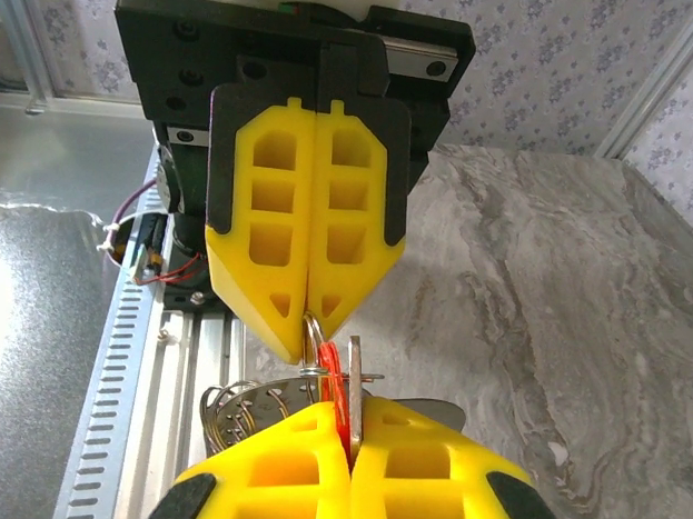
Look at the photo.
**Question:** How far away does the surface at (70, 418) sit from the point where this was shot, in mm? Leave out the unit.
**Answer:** 351

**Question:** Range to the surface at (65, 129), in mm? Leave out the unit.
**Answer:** 594

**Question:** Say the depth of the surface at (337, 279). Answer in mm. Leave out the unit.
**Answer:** 109

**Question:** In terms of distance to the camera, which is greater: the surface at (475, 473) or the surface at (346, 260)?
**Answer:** surface at (346, 260)

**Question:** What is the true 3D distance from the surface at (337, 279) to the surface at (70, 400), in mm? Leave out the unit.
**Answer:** 359

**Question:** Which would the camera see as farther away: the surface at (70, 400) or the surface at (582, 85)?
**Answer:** surface at (582, 85)

